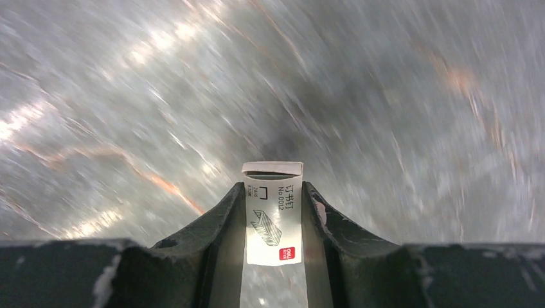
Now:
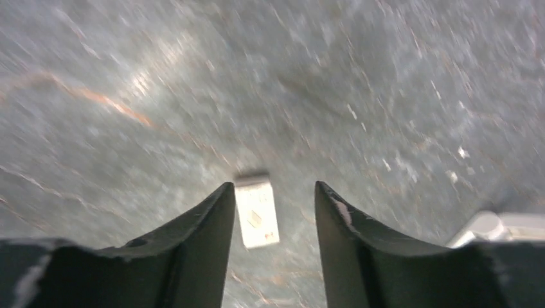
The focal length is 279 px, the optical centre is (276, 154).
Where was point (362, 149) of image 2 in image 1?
hidden
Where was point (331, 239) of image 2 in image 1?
on the gripper
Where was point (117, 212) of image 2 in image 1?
hidden
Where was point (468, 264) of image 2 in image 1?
on the gripper
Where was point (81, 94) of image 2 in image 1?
[149, 176]
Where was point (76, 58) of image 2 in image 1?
[156, 141]
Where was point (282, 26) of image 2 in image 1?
[395, 164]
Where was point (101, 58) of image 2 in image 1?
[184, 147]
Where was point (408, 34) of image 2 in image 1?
[521, 201]
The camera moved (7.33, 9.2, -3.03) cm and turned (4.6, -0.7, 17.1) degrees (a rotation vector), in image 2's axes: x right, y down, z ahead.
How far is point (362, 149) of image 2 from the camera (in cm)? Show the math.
In image 1: hidden, so can't triangulate
Depth by eye ≈ 24.4 cm
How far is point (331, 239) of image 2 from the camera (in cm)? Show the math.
In image 1: it moves with the camera, so can't triangulate
Depth by eye ≈ 10.0 cm
